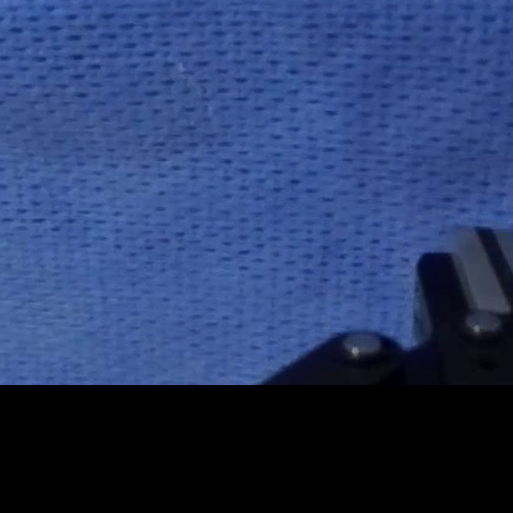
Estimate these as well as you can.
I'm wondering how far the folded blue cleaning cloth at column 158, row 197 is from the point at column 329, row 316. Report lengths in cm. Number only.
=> 4.2
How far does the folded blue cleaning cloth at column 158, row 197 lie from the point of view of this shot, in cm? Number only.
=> 18.2
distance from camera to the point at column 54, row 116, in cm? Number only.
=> 17.6
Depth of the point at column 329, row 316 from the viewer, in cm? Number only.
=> 18.6
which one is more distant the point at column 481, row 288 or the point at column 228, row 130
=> point at column 228, row 130
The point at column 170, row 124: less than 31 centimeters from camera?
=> yes
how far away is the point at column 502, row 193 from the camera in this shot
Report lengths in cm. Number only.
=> 16.8
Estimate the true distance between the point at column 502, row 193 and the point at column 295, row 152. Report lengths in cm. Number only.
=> 4.0
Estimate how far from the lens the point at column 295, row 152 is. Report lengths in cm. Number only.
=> 17.2
